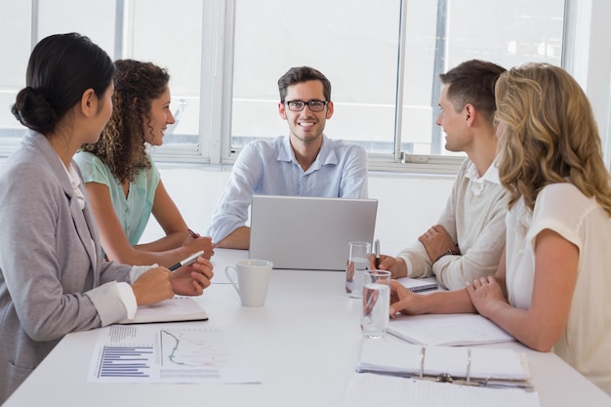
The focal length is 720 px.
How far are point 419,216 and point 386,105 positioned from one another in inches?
25.4

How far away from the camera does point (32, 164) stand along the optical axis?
152cm

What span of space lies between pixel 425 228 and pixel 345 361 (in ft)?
8.82

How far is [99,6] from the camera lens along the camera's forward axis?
379 cm

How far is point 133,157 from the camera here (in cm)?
243

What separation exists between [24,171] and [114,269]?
15.8 inches

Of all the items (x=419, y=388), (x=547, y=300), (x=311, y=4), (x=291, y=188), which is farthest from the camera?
(x=311, y=4)

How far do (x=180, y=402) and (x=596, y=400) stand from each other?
25.8 inches

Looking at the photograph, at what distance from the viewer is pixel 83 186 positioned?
177 centimetres

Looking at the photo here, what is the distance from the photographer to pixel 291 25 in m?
3.91

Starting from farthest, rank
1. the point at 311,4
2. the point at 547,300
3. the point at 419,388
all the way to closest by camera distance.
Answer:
1. the point at 311,4
2. the point at 547,300
3. the point at 419,388

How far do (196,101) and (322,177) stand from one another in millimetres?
1096

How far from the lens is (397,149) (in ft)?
13.3

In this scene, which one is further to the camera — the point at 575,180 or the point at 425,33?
the point at 425,33

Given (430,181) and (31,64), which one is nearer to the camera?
(31,64)

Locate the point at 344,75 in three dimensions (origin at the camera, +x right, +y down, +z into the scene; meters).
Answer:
(0.21, -0.70, 3.96)

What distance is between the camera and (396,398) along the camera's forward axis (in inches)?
43.0

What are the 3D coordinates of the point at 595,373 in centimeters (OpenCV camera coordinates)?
(62, 36, 153)

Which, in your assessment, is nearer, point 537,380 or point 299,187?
point 537,380

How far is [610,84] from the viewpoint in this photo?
3.94 meters

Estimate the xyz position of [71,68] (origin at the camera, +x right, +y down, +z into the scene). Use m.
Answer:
(-0.52, -0.30, 1.61)

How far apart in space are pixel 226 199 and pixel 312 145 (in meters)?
0.53

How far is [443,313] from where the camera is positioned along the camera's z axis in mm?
1681
